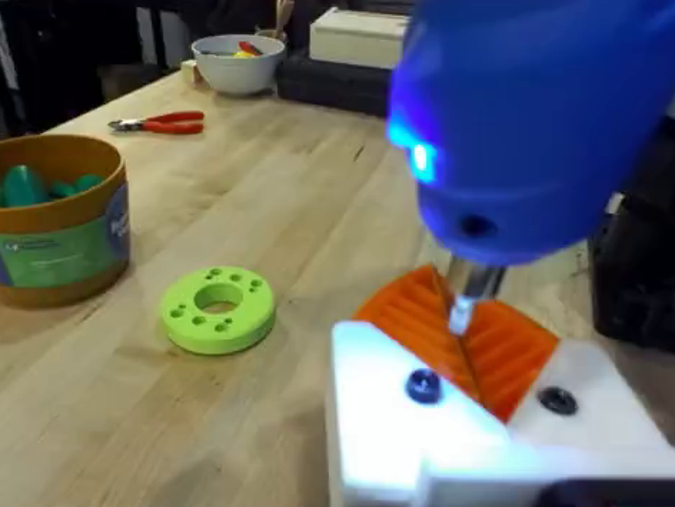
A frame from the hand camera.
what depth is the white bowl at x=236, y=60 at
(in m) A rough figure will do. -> Along the camera's viewing axis, the white bowl at x=236, y=60 is 0.80 meters out.
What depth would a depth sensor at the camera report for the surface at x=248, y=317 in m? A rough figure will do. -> Along the camera's viewing axis, the surface at x=248, y=317 is 0.39 meters out.
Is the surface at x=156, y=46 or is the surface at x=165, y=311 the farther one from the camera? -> Out of the surface at x=156, y=46 and the surface at x=165, y=311, the one further from the camera is the surface at x=156, y=46.
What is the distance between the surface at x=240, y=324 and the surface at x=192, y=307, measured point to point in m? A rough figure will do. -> Taking depth into account, the surface at x=240, y=324 and the surface at x=192, y=307 are 0.04 meters apart.
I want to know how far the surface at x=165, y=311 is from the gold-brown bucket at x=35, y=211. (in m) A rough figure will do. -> In the real scene, the surface at x=165, y=311 and the gold-brown bucket at x=35, y=211 are separated by 0.11 meters, point to point.
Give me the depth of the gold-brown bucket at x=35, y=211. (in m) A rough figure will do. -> Along the camera's viewing axis, the gold-brown bucket at x=35, y=211 is 0.35 meters out.
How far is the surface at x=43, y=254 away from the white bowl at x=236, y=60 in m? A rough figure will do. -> The 3D distance between the surface at x=43, y=254 and the white bowl at x=236, y=60 comes to 0.52 meters.
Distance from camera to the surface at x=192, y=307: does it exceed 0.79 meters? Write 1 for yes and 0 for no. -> 0
